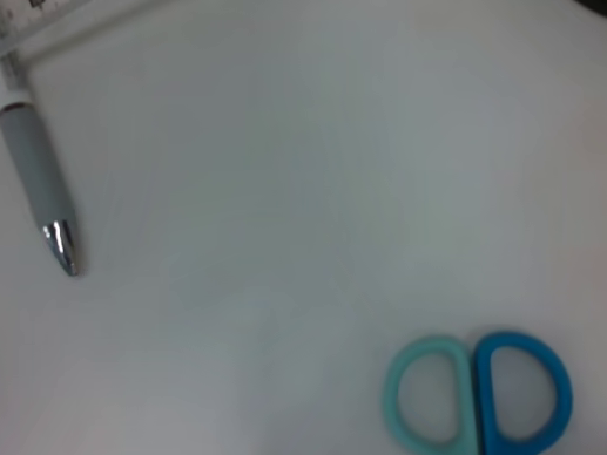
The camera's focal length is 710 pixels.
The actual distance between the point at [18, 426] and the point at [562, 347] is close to 16.2 cm.
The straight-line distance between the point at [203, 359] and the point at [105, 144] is 7.5 cm.
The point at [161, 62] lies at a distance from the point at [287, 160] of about 5.3 cm.
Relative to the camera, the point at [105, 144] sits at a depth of 23.0 cm.
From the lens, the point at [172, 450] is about 21.1 cm away.
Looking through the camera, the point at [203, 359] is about 21.4 cm away.
